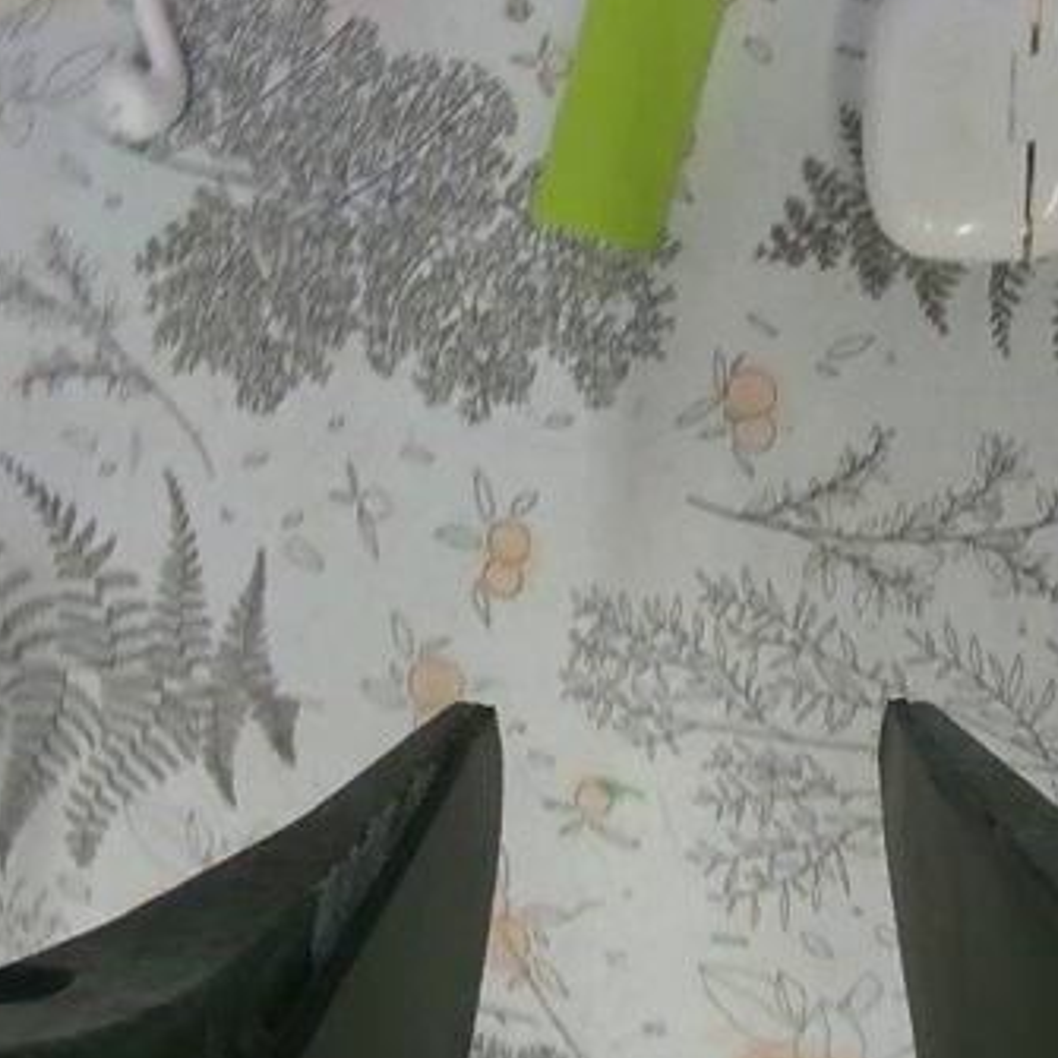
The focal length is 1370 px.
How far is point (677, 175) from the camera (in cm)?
27.4
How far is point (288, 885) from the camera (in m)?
0.094
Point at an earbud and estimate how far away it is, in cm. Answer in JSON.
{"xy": [146, 86], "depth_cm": 28.3}
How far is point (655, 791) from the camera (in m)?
0.296
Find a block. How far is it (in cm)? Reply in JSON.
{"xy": [649, 23], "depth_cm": 25.8}
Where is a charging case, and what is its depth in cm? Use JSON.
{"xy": [993, 30], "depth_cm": 23.6}
